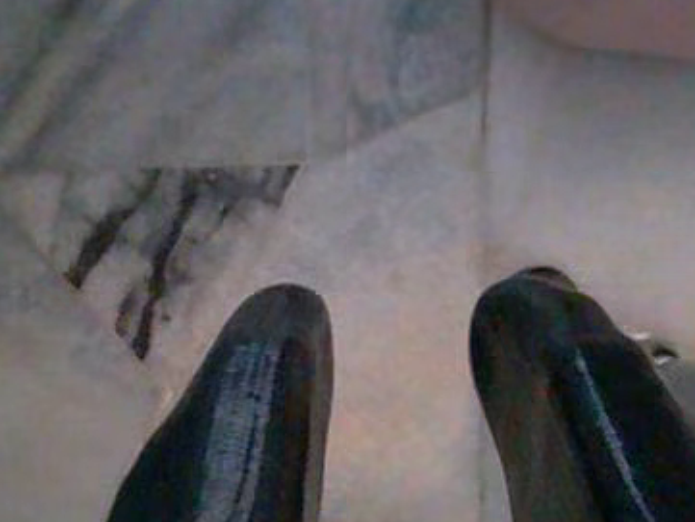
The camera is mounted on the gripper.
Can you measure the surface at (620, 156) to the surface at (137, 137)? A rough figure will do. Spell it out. Thirty-nine centimetres.
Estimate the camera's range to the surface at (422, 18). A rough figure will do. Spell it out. Sixty-three centimetres.
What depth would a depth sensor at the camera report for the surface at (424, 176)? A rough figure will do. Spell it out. Sixty-three centimetres.
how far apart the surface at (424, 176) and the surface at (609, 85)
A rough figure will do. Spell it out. Sixteen centimetres.
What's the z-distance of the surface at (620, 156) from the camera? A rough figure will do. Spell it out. Sixty-two centimetres.
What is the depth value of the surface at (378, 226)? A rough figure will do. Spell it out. Sixty-three centimetres.
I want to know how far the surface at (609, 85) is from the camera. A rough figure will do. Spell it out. Sixty-two centimetres.
